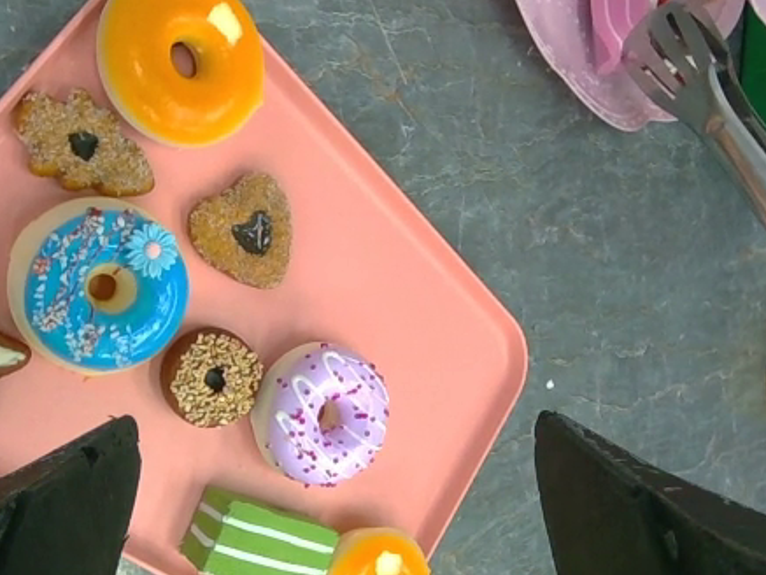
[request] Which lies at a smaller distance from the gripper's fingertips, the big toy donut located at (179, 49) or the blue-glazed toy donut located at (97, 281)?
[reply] the blue-glazed toy donut
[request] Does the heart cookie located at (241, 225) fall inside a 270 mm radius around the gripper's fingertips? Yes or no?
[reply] yes
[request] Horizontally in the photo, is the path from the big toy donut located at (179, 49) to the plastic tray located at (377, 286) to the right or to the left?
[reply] right
